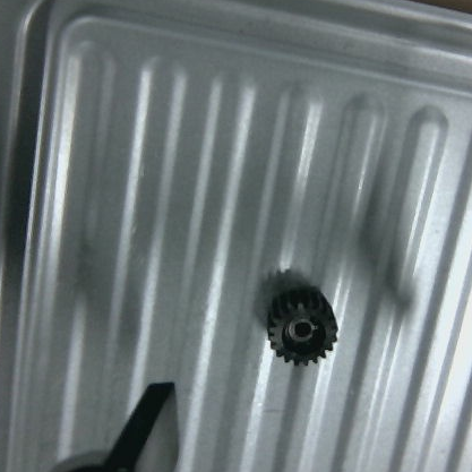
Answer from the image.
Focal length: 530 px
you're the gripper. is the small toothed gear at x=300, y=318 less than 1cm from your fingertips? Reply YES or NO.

NO

